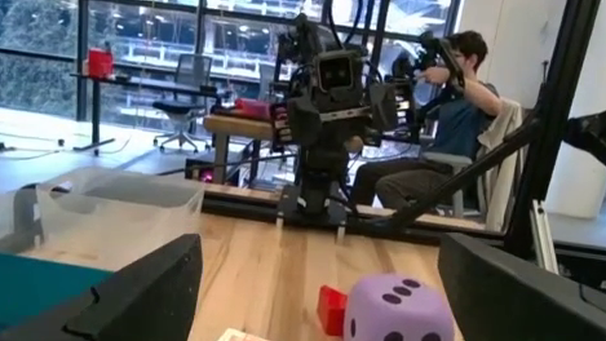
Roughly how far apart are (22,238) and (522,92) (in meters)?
3.88

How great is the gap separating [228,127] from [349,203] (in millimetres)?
1388

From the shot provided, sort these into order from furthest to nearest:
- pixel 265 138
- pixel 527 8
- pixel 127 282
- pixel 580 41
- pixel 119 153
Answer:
1. pixel 119 153
2. pixel 527 8
3. pixel 265 138
4. pixel 580 41
5. pixel 127 282

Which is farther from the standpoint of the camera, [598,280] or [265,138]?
[265,138]

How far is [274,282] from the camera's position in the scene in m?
0.53

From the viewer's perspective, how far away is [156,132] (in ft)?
14.93

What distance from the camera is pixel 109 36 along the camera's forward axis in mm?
4441

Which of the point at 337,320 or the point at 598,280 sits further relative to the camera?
the point at 598,280

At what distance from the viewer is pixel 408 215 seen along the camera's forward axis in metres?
0.73

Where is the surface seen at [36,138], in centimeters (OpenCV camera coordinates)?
(-278.4, -33.0, 426.3)

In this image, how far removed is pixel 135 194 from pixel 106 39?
4450 mm

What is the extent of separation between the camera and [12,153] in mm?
3815

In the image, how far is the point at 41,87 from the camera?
4.61 meters

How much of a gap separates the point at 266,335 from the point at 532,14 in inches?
153.50

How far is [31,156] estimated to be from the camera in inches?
150.84

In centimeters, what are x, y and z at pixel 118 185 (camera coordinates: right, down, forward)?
(-29.9, 2.4, 66.6)

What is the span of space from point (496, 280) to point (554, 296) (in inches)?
0.53

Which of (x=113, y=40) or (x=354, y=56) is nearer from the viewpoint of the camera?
(x=354, y=56)

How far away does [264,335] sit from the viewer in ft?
1.38

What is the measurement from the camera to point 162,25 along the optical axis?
14.399 feet

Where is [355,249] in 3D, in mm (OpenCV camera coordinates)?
(84, 128, 673)

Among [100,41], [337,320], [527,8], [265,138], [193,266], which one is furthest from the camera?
[100,41]

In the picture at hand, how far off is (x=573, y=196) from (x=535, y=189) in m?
3.54
